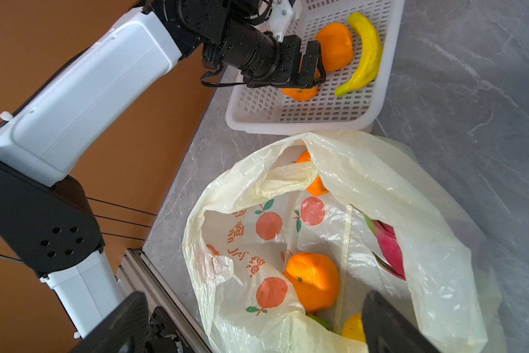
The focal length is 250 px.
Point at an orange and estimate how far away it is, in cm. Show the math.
Location: (310, 272)
Edge pixels: (295, 290), (336, 267)
Size in pixels = √((336 − 295)² + (290 − 267)²) = 47 px
Actual size ≈ 6.2 cm
Depth = focal length × actual size / size in pixels = 250 × 6.2 / 47 = 33.0 cm
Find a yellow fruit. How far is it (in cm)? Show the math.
Location: (364, 75)
Edge pixels: (355, 90), (368, 19)
Size in pixels = √((368 − 355)² + (90 − 19)²) = 72 px
Actual size ≈ 11.8 cm
Depth = focal length × actual size / size in pixels = 250 × 11.8 / 72 = 41.0 cm
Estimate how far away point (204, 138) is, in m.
0.66
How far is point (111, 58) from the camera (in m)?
0.24
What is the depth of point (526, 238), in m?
0.26
